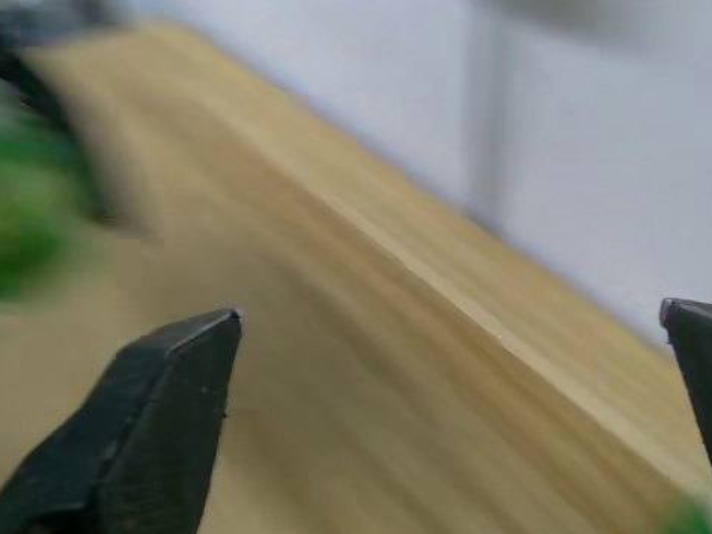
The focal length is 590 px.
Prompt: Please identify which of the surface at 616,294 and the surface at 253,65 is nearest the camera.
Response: surface at 616,294

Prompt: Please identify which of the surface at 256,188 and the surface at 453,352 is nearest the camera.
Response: surface at 453,352

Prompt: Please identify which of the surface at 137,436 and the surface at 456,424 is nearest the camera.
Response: surface at 137,436

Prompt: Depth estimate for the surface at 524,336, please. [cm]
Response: 29.8

